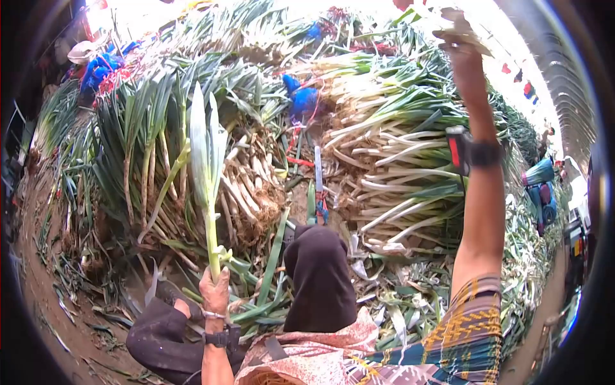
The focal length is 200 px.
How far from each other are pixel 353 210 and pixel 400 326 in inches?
23.40

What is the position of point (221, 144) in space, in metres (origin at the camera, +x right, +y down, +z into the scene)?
(-0.238, -0.125, 0.526)

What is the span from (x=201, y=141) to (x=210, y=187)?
0.137 meters

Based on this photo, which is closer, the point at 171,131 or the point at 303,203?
the point at 171,131

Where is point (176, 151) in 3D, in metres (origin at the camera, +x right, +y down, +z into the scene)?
(-0.492, -0.141, 0.642)

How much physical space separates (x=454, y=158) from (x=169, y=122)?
0.905m

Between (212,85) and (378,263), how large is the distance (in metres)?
1.095

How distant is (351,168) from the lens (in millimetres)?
946

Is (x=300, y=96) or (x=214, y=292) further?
(x=300, y=96)

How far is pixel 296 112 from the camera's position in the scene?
1055 millimetres

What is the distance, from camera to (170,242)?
64.3 cm

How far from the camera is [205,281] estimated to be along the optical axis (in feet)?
1.127

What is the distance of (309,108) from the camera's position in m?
1.031

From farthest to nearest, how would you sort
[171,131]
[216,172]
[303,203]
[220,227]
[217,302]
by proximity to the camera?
[303,203] > [220,227] > [171,131] > [216,172] > [217,302]

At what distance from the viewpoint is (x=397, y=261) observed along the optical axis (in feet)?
2.616

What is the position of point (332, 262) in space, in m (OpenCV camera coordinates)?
(0.054, 0.139, 0.345)

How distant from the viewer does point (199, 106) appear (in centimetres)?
53.5

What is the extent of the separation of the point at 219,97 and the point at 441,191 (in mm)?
1116

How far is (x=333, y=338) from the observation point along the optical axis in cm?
31.6

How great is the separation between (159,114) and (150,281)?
688mm

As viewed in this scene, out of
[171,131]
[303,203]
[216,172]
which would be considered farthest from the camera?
[303,203]

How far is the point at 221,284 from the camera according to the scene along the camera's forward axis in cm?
35.4

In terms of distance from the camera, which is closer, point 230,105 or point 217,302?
point 217,302
